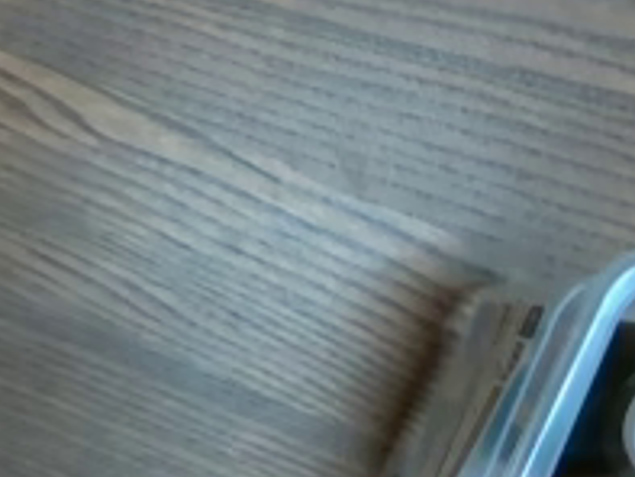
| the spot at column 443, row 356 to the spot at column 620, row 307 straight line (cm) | 10.2 |
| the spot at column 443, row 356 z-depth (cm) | 36.5 |
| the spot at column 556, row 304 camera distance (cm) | 29.5 |
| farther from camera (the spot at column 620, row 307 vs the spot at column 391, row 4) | spot at column 391, row 4 |
